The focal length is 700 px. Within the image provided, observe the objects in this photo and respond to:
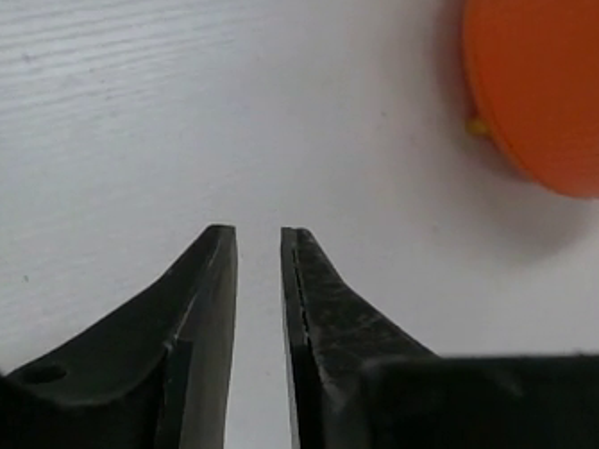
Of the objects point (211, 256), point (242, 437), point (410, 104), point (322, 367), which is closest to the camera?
point (322, 367)

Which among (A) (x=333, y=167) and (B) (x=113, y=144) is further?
(A) (x=333, y=167)

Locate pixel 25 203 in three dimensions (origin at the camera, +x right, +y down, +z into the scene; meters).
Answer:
(-0.092, -0.007, 0.232)

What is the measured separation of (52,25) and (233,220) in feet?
0.320

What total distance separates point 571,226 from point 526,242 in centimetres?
3.7

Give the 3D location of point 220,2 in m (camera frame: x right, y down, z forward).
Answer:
(-0.032, -0.089, 0.274)

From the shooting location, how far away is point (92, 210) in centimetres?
24.3

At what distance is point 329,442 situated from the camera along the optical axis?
0.160 feet

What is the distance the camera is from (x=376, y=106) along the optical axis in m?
0.313

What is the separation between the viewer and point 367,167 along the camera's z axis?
1.010ft

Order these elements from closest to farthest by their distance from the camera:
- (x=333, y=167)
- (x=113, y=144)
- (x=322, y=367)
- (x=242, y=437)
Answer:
(x=322, y=367), (x=113, y=144), (x=242, y=437), (x=333, y=167)

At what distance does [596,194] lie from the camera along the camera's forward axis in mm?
320

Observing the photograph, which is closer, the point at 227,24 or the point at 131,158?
the point at 131,158

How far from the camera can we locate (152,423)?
0.067 metres

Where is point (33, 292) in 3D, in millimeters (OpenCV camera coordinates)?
(-88, 22, 232)

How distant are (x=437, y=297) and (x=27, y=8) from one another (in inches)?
8.30

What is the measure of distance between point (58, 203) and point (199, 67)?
0.076 metres

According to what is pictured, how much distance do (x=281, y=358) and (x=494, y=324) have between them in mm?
119

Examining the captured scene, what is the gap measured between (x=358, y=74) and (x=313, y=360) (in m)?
0.245

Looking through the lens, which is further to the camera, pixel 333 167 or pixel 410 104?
pixel 410 104

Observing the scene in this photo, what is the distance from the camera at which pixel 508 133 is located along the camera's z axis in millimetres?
315

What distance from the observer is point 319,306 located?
0.321ft

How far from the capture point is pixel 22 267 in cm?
23.1
